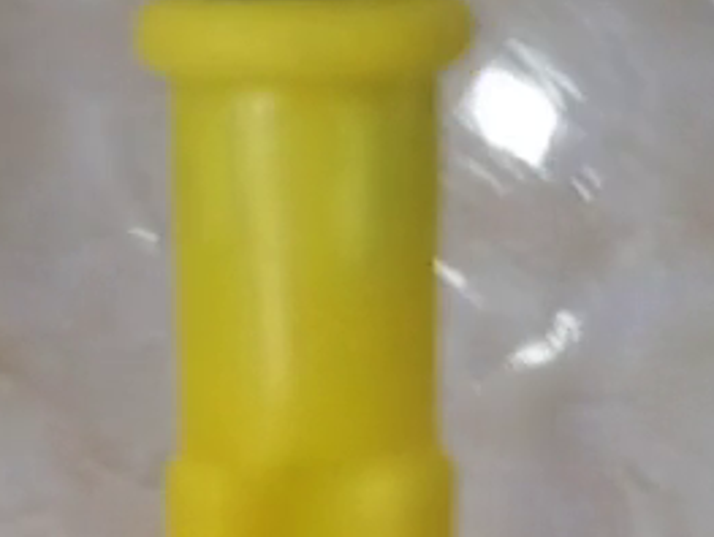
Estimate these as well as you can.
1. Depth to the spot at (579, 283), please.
0.242 m.
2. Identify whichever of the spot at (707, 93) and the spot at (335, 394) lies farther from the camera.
The spot at (707, 93).
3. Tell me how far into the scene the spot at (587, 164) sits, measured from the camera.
0.244 m.
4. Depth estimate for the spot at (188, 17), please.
0.070 m.
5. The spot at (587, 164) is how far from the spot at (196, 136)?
0.179 m.
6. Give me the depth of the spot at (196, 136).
0.072 m.
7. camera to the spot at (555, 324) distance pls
0.243 m.
